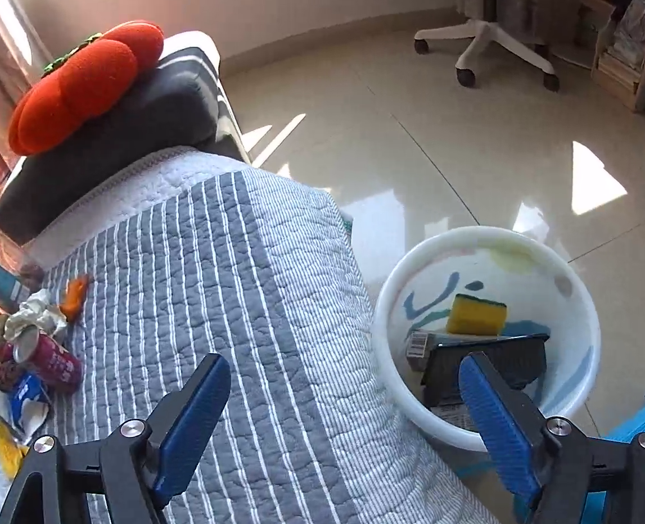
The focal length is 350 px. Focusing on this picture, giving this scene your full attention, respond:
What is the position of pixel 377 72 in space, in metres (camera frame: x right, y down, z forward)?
(0.188, -0.691, 1.113)

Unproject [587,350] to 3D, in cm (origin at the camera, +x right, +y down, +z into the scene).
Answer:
(20.9, 7.1, 20.9)

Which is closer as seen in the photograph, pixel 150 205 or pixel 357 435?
pixel 357 435

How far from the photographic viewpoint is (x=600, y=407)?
0.399 m

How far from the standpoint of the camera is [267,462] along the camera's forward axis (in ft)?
0.809

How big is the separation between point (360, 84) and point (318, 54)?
39.8 cm

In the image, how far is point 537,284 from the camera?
28.1 cm

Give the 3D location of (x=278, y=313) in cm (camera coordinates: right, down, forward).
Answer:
(-4.2, 4.9, 32.5)

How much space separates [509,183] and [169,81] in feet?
2.434

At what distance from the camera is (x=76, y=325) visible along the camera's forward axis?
0.383 m

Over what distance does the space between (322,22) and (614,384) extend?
1665 mm

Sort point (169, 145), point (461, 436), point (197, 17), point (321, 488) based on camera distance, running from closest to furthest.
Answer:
point (461, 436) → point (321, 488) → point (169, 145) → point (197, 17)

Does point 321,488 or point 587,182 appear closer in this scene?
point 321,488

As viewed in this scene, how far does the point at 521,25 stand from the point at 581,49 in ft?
1.087

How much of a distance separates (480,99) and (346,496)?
3.558ft

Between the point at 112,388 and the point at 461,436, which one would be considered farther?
the point at 112,388

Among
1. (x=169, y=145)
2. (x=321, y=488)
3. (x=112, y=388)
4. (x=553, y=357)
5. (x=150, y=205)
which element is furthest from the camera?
(x=169, y=145)

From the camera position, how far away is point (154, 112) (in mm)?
503

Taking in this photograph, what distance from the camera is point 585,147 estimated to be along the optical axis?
0.719 meters

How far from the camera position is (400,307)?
294 mm

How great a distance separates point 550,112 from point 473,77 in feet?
0.913

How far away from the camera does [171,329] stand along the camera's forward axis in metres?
0.341

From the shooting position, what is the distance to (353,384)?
270 millimetres
